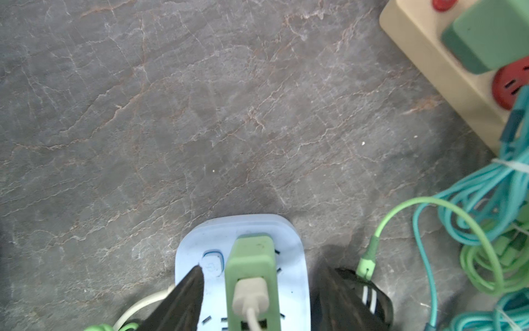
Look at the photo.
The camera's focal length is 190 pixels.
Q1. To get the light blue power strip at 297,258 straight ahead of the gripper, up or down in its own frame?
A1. down

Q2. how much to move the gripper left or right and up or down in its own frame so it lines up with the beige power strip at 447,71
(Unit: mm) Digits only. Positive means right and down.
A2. (147, -86)

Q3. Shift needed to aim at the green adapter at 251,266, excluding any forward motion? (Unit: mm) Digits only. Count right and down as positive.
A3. (-6, -2)

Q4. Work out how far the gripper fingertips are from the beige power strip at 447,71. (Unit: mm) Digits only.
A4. 198

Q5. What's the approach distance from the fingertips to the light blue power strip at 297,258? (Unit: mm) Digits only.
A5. 31

